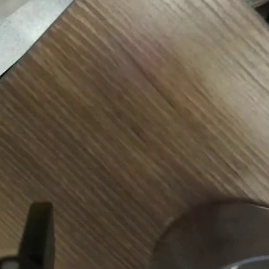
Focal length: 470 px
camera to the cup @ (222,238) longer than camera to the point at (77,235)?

No

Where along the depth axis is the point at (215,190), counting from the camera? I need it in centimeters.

I'd say 24.7cm.

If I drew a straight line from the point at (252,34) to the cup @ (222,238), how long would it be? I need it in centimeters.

The distance is about 9.7cm.

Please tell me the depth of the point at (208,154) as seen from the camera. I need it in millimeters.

Approximately 243mm.

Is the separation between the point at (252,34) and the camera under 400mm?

Yes

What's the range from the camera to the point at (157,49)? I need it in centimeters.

It's 22.8cm away.

